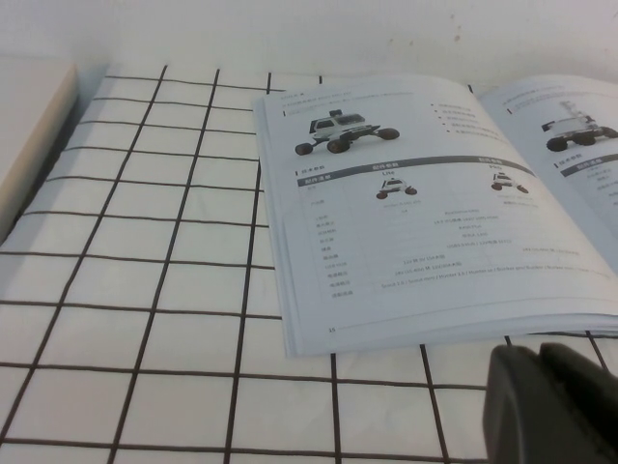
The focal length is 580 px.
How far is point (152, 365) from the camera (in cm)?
28.4
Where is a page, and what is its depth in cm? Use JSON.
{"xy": [417, 226], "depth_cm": 36.3}
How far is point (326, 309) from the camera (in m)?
0.316
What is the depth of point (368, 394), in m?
0.281
